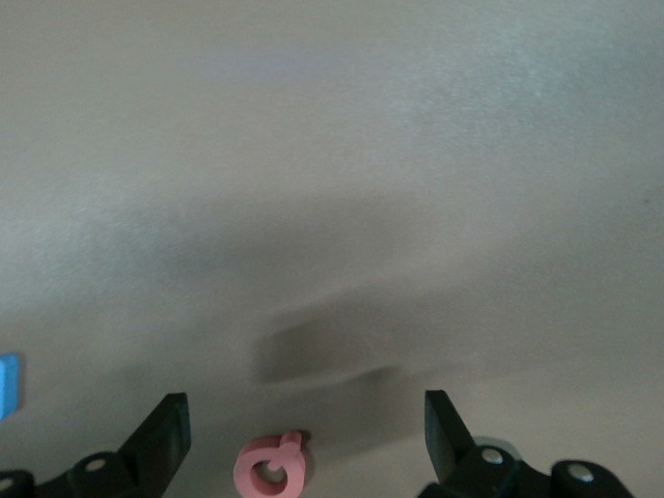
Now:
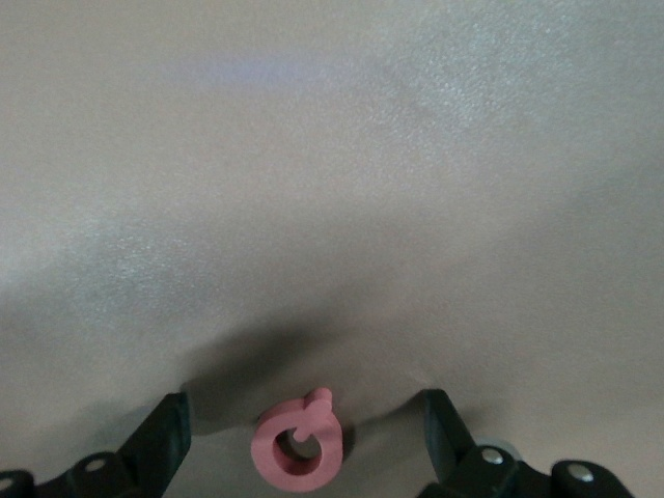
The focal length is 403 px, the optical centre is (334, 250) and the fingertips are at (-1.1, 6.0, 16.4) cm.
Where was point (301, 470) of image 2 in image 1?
[271, 490]
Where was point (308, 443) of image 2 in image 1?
[279, 472]
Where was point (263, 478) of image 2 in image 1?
[240, 494]
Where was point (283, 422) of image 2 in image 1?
[261, 455]
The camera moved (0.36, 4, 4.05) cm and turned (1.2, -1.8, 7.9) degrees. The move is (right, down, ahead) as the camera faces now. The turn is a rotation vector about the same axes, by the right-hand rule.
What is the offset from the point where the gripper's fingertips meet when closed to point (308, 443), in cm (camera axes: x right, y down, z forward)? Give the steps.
Match in image 1: (279, 472)
Lens distortion: small
Without the rotation = (279, 472) rotated by (-1.2, 1.8, -7.9) degrees = (323, 487)
Parallax in y = 487 - 443 = 44 px
Pixels from centre = 487 - 250 = 237 px
Depth = (focal length * move down - pixels from centre * move ahead) / parallax = (403 * 4 - 237 * 4.05) / 44 = (1612 - 959.85) / 44 = 652.15 / 44 = 14.8 cm
Right of the camera = (x - centre x) * depth / focal length = (308 - 334) * 14.8 / 403 = -1.0 cm
Down from the camera = (y - centre y) * depth / focal length = (443 - 250) * 14.8 / 403 = 7.1 cm
From the fingertips = (right, down, depth) - fingertips = (-1.0, 7.1, 14.8) - (-1.1, 6.0, 16.4) = (0.1, 1.1, -1.6) cm
Is that point where the fingertips would close? yes
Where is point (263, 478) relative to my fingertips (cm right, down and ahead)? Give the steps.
Match in image 1: (240, 494)
Lens distortion: small
Without the rotation = (240, 494) rotated by (-1.2, 1.8, -7.9) degrees = (287, 514)
Parallax in y = 514 - 478 = 36 px
Pixels from centre = 514 - 250 = 264 px
Depth = (focal length * move down - pixels from centre * move ahead) / parallax = (403 * 4 - 264 * 4.05) / 36 = (1612 - 1069.2) / 36 = 542.8 / 36 = 15.1 cm
Right of the camera = (x - centre x) * depth / focal length = (263 - 334) * 15.1 / 403 = -2.7 cm
Down from the camera = (y - centre y) * depth / focal length = (478 - 250) * 15.1 / 403 = 8.5 cm
From the fingertips = (right, down, depth) - fingertips = (-2.7, 8.5, 15.1) - (-1.1, 6.0, 16.4) = (-1.6, 2.5, -1.3) cm
Is that point where the fingertips would close? no
